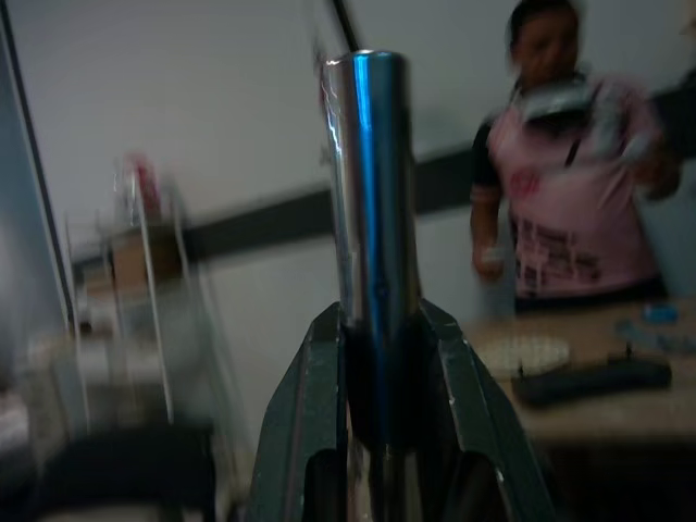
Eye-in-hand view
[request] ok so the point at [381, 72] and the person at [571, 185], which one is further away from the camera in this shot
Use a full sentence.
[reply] Of the point at [381, 72] and the person at [571, 185], the camera is farther from the person at [571, 185].
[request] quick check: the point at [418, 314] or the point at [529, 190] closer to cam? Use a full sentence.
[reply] Comparing the point at [418, 314] and the point at [529, 190], the smaller distance from the camera belongs to the point at [418, 314].
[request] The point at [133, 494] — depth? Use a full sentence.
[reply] The point at [133, 494] lies at roughly 84.9 centimetres from the camera.
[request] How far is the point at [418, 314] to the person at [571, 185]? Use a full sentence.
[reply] distance from the point at [418, 314] to the person at [571, 185] is roughly 103.1 centimetres
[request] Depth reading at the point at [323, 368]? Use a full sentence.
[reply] The distance from the camera to the point at [323, 368] is 7.4 centimetres.
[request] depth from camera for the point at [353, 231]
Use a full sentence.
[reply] From the lens, the point at [353, 231] is about 8.3 centimetres away.
